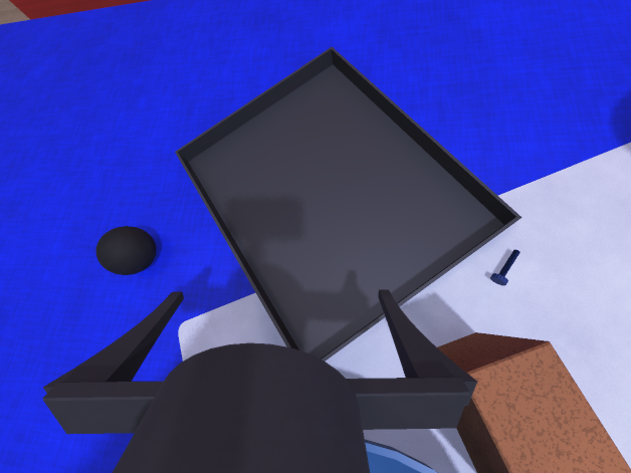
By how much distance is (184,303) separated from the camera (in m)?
0.21

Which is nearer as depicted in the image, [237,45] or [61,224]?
[61,224]

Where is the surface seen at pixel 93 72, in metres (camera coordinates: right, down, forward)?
(-0.273, -0.202, 0.319)

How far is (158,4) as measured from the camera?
341 mm

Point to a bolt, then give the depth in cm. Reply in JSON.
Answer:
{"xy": [504, 269], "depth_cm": 17.4}

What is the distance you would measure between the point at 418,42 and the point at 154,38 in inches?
12.29

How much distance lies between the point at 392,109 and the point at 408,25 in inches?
4.65

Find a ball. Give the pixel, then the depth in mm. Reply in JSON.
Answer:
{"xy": [126, 250], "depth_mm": 193}

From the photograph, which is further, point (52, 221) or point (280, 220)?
point (52, 221)

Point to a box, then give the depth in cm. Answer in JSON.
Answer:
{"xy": [530, 414], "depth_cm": 9.8}

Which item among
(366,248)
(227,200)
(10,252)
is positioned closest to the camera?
(366,248)

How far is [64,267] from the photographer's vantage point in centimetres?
23.9

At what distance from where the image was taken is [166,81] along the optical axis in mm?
293

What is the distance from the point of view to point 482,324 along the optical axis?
17.2cm

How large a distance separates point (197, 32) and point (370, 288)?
0.36 meters

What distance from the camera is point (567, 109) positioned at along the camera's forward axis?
208mm

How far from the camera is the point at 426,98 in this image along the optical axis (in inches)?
9.13

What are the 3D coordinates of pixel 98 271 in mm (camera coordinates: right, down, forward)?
(-195, 32, 232)

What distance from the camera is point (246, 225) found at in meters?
0.22

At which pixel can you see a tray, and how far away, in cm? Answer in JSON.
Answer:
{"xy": [337, 202], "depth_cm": 21.1}

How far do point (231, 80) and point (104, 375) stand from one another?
0.29m
